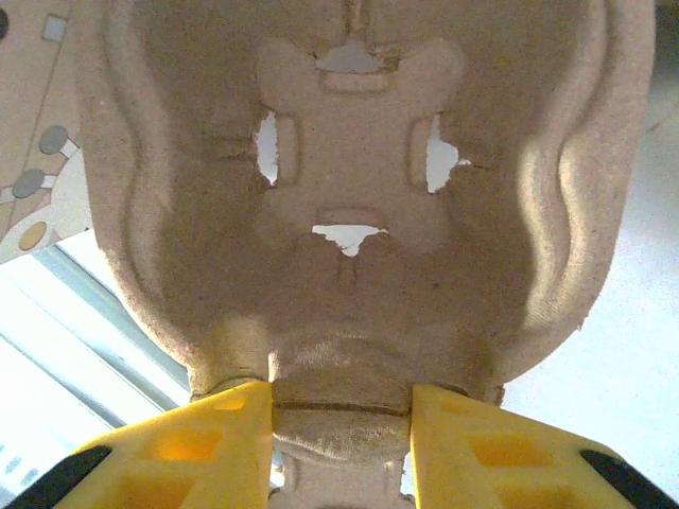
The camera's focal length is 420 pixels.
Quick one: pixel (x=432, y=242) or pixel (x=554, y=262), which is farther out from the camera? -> Pixel (x=432, y=242)
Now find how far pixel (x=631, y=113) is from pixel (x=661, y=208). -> 0.101 m
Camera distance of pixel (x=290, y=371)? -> 0.088 m
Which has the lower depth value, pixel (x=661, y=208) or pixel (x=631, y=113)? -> Pixel (x=631, y=113)
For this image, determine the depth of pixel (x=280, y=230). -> 0.111 m
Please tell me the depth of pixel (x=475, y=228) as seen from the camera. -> 0.101 m
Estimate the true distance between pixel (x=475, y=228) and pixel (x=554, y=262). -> 0.023 m
